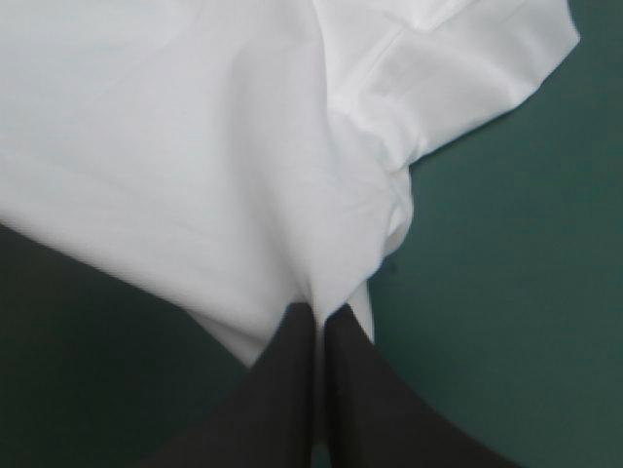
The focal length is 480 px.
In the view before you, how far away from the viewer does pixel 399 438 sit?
0.214 ft

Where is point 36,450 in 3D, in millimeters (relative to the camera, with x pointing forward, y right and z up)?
(234, -133, -116)

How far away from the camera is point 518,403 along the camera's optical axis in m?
0.22

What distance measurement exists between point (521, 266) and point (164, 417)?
0.615 ft

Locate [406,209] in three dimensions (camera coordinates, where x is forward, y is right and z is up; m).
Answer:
(0.240, 0.048, 0.001)

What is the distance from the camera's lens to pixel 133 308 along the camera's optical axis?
9.65 inches

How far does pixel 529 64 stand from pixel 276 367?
22.9 centimetres

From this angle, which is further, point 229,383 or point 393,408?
point 229,383

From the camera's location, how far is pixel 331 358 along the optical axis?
97 millimetres

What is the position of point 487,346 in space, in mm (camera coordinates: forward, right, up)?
(230, 84, -64)

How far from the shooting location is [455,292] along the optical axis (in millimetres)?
236

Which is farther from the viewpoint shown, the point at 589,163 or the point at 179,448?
the point at 589,163

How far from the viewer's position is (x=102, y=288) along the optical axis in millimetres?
248

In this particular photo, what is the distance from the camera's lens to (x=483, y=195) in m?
0.24

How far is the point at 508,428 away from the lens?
0.727 feet

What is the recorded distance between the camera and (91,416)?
236mm

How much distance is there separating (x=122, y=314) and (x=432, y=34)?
0.704 feet

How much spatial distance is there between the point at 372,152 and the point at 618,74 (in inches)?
5.46

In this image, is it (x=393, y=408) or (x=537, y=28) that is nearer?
(x=393, y=408)

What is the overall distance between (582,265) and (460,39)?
0.13 meters

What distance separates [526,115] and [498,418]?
15.0 centimetres
